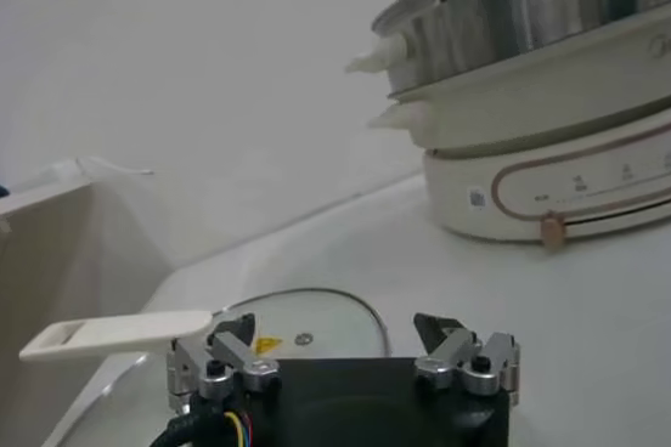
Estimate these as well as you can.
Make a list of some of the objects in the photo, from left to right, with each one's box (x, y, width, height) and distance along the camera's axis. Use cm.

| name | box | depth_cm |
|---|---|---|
| white plastic handle | [19, 311, 193, 50] | 29.9 |
| glass pot lid | [60, 288, 330, 159] | 34.2 |
| white plastic handle | [345, 34, 63, 39] | 34.2 |
| white plastic handle | [367, 101, 71, 30] | 34.9 |

